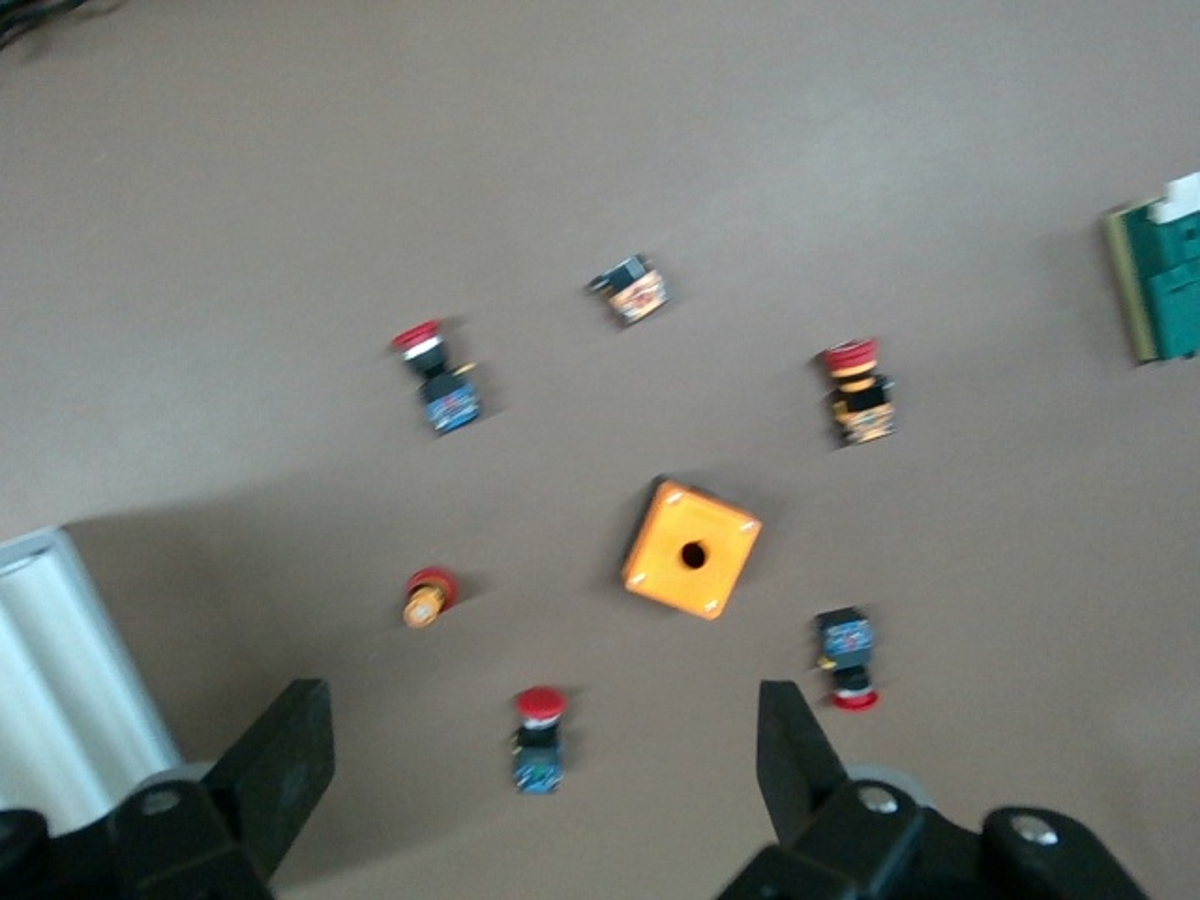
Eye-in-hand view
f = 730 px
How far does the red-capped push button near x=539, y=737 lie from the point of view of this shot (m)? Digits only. 0.578
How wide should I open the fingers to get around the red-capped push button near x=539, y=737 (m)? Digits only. 0.038
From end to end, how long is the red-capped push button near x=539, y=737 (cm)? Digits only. 8.4
